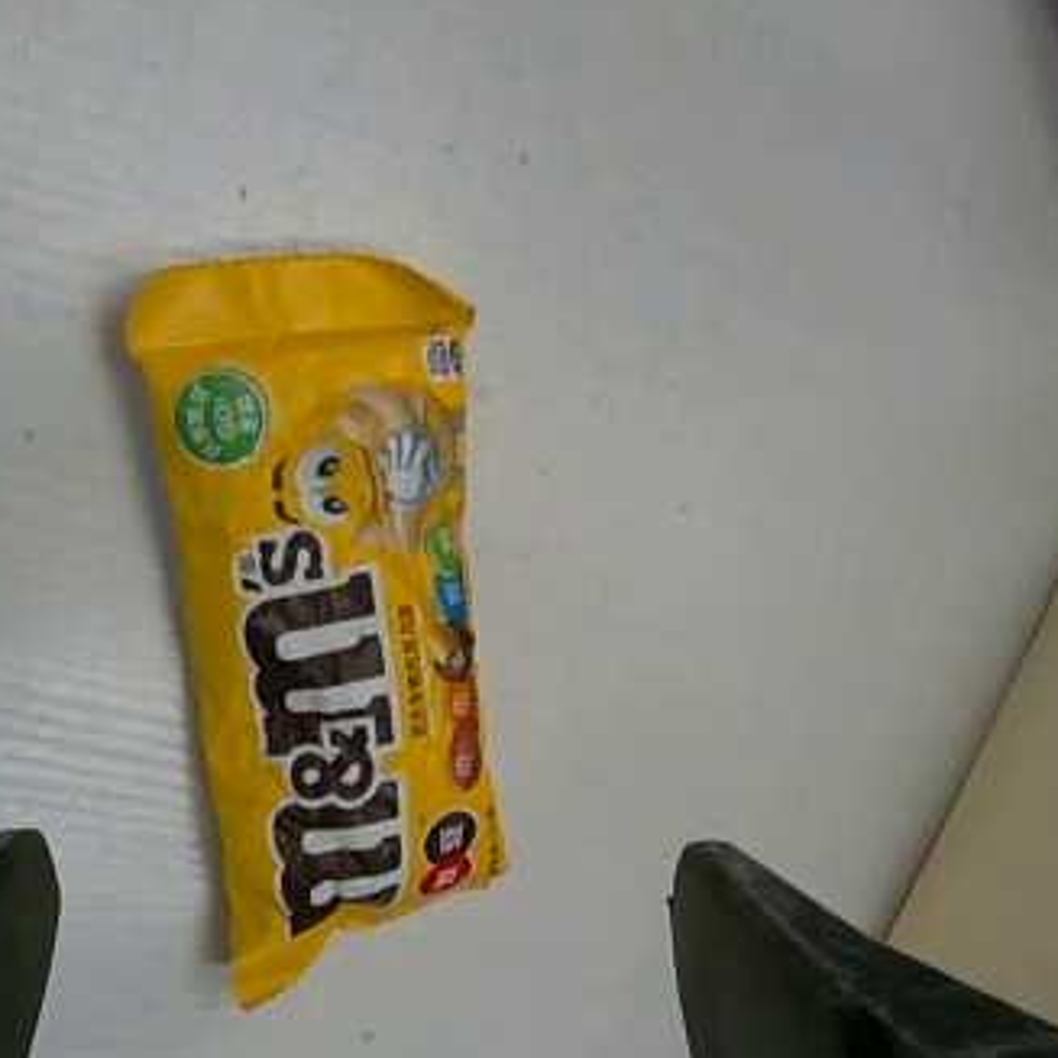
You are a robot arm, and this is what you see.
How wide is the yellow candy packet, so I know how far to open the claw? (Unit: cm)
5.3

What's the overall length of the yellow candy packet? (Unit: cm)
12.6

